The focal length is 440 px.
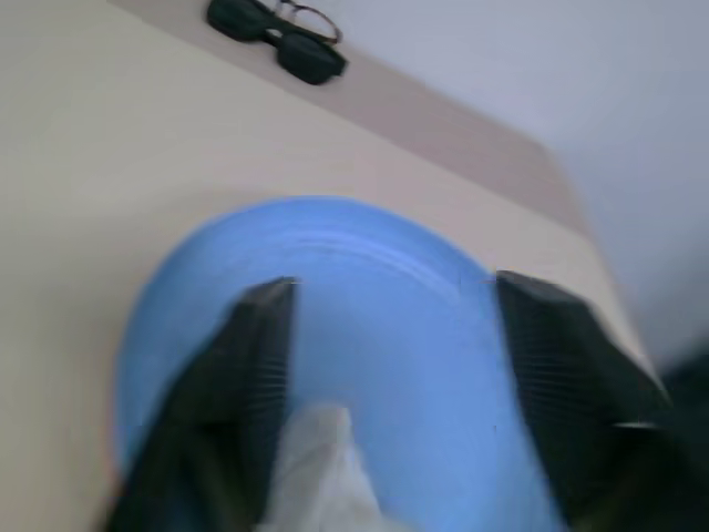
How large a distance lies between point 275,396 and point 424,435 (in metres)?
0.137

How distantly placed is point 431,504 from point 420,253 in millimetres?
137

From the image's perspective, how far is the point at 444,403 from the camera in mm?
216

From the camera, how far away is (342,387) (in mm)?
198

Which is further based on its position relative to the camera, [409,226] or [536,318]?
[409,226]

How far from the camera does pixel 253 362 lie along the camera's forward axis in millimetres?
71

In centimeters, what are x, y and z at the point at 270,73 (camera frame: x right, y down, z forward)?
(-8.0, -18.8, 43.2)

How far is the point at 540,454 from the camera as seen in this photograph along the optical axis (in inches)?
3.11

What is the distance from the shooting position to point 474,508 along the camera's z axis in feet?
0.604

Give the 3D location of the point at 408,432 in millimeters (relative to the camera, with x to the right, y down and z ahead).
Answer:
(25, 76, 197)

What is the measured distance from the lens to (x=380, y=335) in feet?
0.758

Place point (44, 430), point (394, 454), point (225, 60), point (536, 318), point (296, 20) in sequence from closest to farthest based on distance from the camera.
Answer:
1. point (536, 318)
2. point (44, 430)
3. point (394, 454)
4. point (225, 60)
5. point (296, 20)

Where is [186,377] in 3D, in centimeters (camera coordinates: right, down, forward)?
(-2.5, 1.7, 6.6)

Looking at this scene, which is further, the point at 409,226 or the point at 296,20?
the point at 296,20

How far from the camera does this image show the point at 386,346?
0.745 feet

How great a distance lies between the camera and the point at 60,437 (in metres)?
0.143

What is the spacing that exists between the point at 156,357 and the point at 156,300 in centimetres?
2.6

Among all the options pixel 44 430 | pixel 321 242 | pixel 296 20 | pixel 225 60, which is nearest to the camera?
pixel 44 430

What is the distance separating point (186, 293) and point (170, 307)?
0.40 inches

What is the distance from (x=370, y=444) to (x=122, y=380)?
9.9 cm

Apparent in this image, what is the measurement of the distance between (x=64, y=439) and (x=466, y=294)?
0.207 m

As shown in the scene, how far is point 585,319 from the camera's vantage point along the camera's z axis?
74 mm

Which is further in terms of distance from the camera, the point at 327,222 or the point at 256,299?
the point at 327,222
